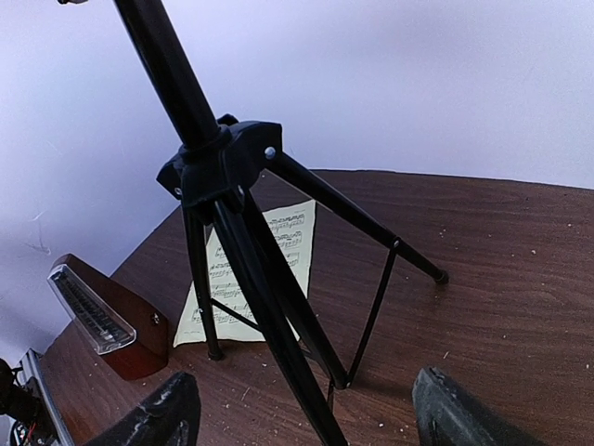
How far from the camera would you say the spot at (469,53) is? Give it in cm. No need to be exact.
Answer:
roughly 38 cm
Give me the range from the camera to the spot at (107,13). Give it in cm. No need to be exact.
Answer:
roughly 57 cm
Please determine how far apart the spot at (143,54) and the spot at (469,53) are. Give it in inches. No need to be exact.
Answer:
roughly 18 in
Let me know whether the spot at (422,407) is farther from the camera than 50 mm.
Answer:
yep
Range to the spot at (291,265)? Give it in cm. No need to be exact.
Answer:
roughly 48 cm
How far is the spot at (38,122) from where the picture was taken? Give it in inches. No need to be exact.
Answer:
roughly 20 in
